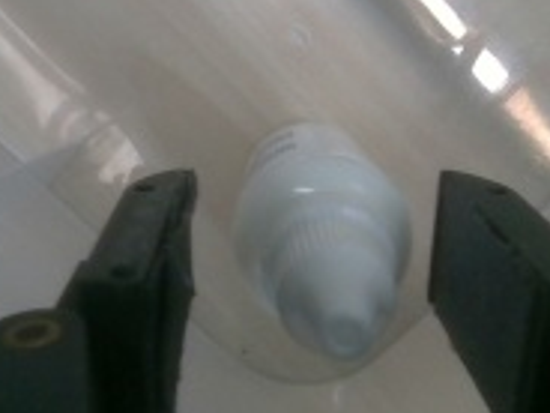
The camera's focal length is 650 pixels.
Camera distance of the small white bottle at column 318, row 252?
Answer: ~8.0 centimetres
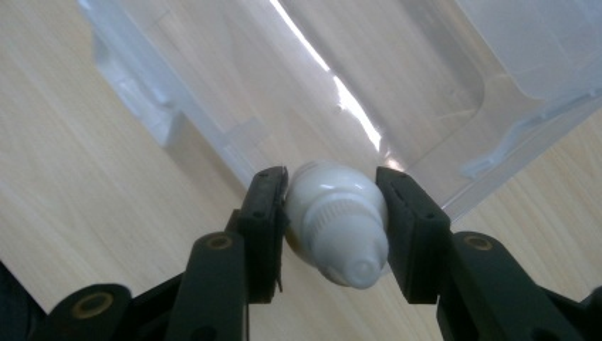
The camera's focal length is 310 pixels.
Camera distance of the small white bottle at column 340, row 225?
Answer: ~7.2 centimetres
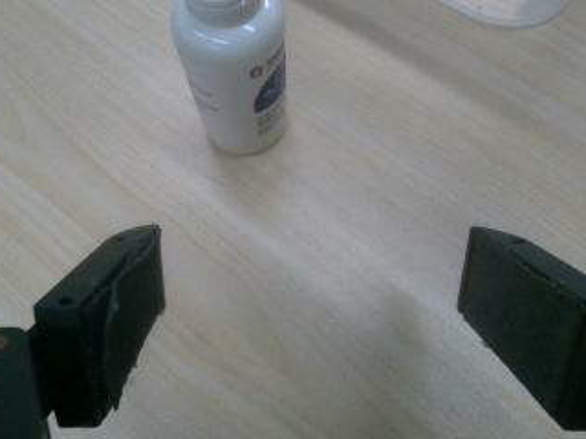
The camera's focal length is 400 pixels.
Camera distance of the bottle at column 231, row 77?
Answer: ~10.5 centimetres
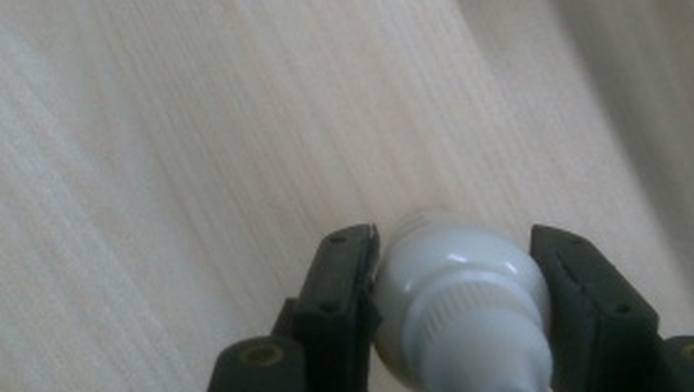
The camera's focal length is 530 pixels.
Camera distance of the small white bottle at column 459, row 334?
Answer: ~6.9 centimetres
